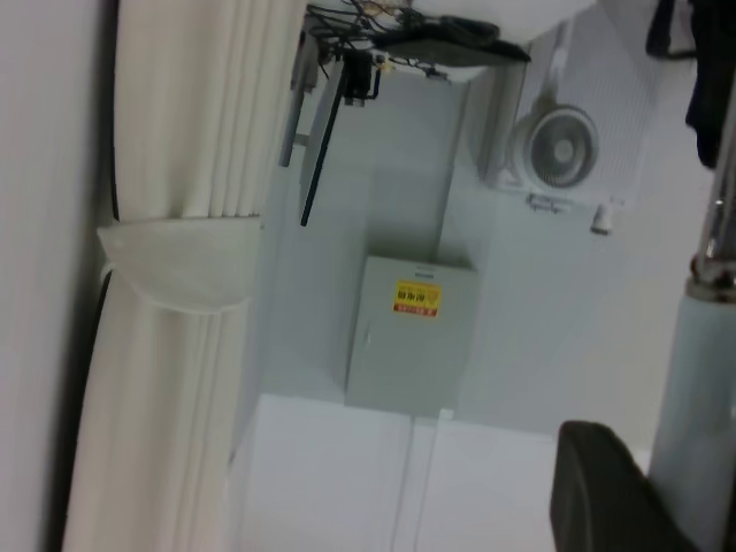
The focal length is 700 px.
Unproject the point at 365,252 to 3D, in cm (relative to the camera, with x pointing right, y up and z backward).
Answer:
(1.4, 12.8, -299.8)

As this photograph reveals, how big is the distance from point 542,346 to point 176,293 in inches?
101.60

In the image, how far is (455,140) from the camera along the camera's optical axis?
9.584 feet

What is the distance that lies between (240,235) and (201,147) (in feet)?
0.353

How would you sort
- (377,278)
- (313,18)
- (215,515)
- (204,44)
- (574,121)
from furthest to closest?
(377,278)
(574,121)
(313,18)
(215,515)
(204,44)

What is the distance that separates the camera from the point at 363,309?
9.823 feet

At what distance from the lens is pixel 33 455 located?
0.661m

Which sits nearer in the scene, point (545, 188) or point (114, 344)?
point (114, 344)

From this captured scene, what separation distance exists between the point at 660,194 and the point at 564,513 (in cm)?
311.7

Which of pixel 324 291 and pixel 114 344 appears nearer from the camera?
pixel 114 344

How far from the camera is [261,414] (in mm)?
3123

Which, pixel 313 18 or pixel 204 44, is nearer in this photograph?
pixel 204 44

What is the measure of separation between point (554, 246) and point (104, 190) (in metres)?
2.528

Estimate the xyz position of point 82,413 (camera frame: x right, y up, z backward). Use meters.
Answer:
(-0.280, -0.132, -0.708)

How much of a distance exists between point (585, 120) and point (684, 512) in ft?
8.811

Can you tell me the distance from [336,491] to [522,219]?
4.842 feet

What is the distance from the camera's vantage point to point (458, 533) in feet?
10.617

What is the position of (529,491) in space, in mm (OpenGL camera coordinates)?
(763, -955, -3205)

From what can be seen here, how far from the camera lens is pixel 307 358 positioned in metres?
3.078

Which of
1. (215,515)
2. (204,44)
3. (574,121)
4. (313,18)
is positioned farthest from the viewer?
(574,121)

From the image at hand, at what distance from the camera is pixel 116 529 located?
72.5 cm

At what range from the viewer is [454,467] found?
10.436 ft

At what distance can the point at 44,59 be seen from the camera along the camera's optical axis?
56.2 cm
